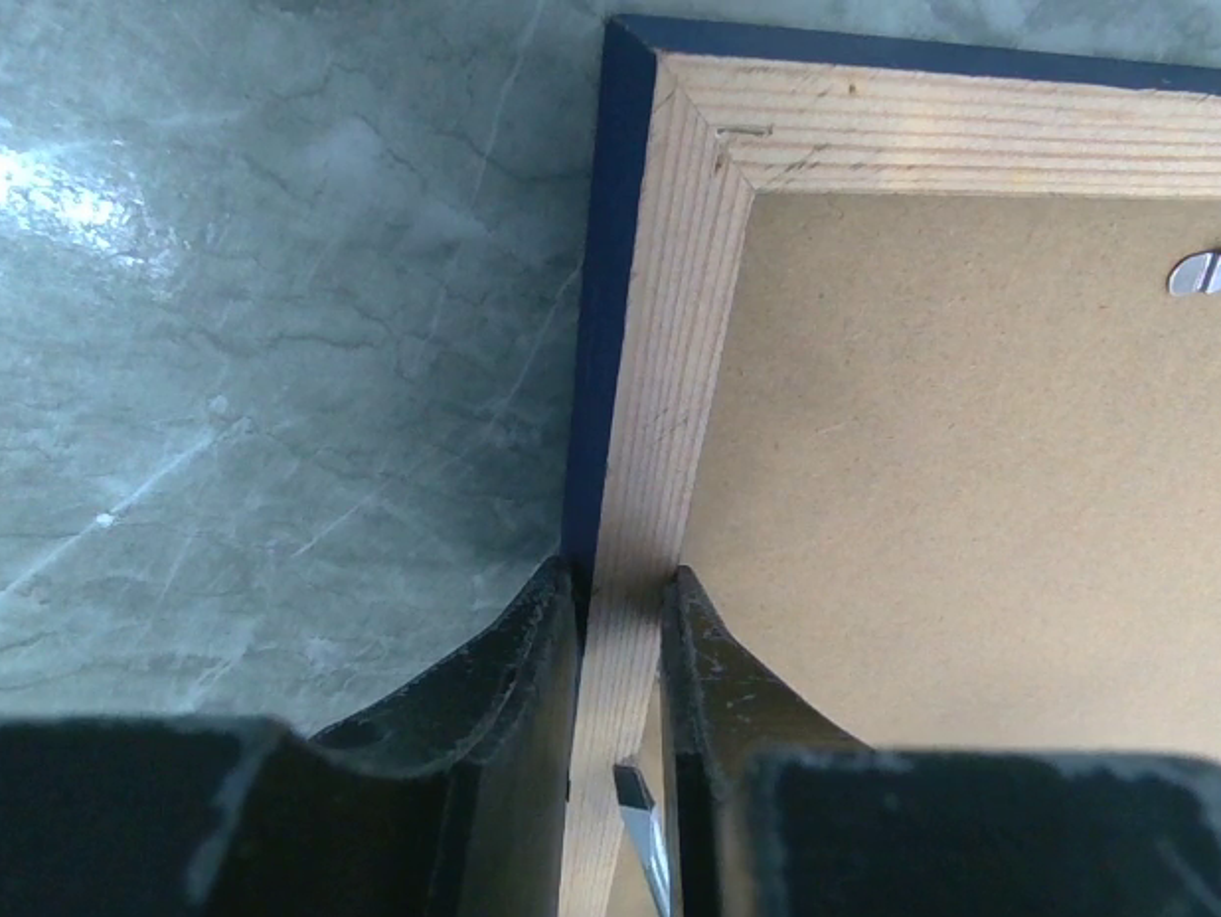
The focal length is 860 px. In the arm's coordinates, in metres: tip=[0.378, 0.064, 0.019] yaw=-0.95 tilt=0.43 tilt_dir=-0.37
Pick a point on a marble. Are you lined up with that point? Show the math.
Marble: at (204, 216)
Going straight down, the gripper lands at: (624, 579)
Gap right in the image ≈ -0.049 m
Gap up in the image ≈ 0.068 m
Image right, in the arm's axes = (cos(yaw), sin(yaw)) = (cos(-0.95), sin(-0.95)) = (0.582, -0.813)
Image up, in the arm's axes = (-sin(yaw), cos(yaw)) = (0.813, 0.582)
Move = gap right * image right + gap up * image up = -0.049 * (0.582, -0.813) + 0.068 * (0.813, 0.582) = (0.027, 0.079) m
New position = tip + move = (0.378, 0.064) + (0.027, 0.079) = (0.405, 0.143) m
Length of the move = sqrt(0.027^2 + 0.079^2) = 0.083 m
Lined up (within 0.02 m)? 0.083 >= 0.02, so no
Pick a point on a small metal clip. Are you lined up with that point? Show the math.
Small metal clip: at (1212, 267)
Going straight down, the gripper lands at: (624, 579)
Gap right in the image ≈ 0.111 m
Gap up in the image ≈ 0.044 m
Image right, in the arm's axes = (cos(yaw), sin(yaw)) = (cos(-0.95), sin(-0.95)) = (0.582, -0.813)
Image up, in the arm's axes = (-sin(yaw), cos(yaw)) = (0.813, 0.582)
Move = gap right * image right + gap up * image up = 0.111 * (0.582, -0.813) + 0.044 * (0.813, 0.582) = (0.100, -0.065) m
New position = tip + move = (0.378, 0.064) + (0.100, -0.065) = (0.478, -0.001) m
Length of the move = sqrt(0.100^2 + (-0.065)^2) = 0.119 m
Lined up (within 0.02 m)? 0.119 >= 0.02, so no
